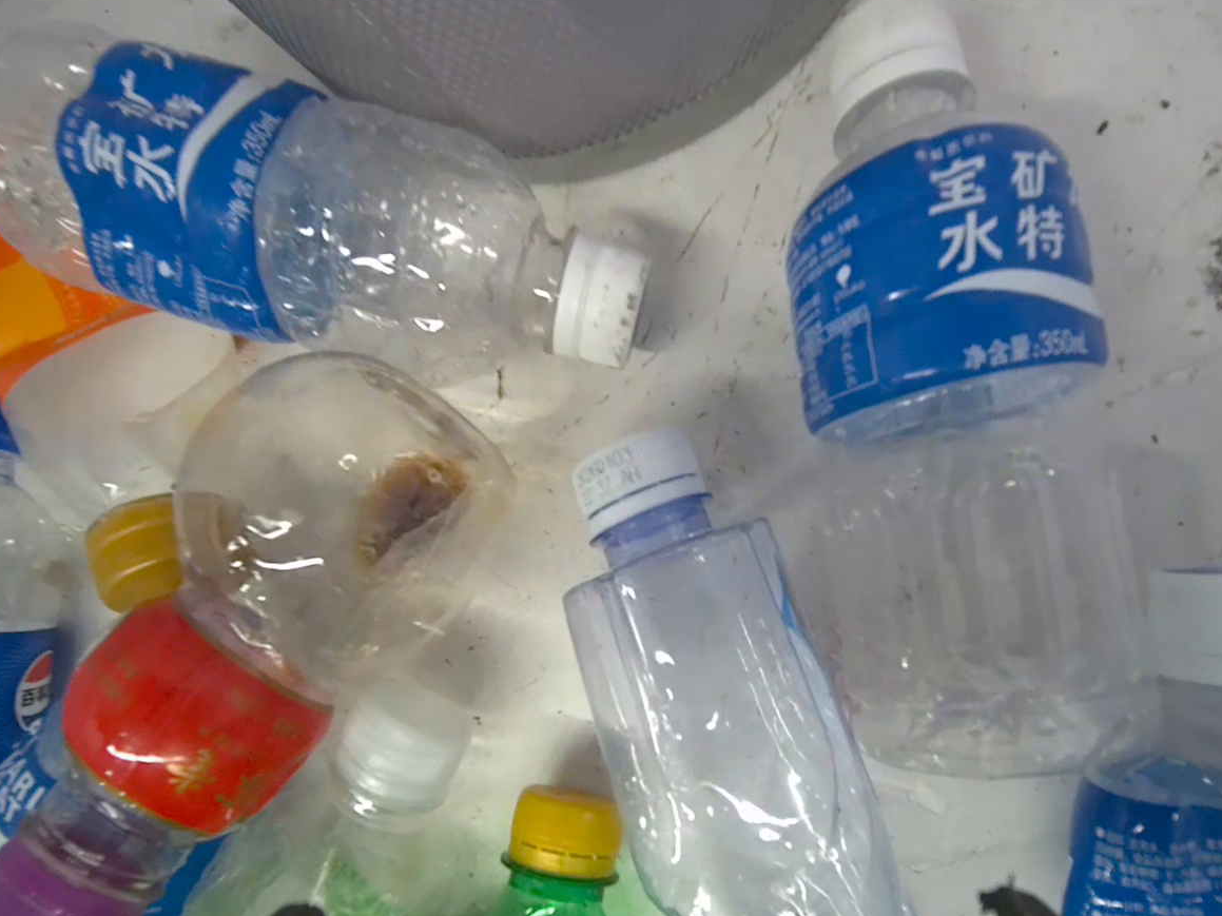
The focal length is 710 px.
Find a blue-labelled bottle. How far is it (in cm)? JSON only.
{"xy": [762, 854], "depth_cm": 15.4}
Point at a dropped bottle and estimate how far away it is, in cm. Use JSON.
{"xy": [221, 195], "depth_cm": 16.3}
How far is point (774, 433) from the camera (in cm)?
20.6
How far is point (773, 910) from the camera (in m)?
0.15
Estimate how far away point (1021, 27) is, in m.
0.20
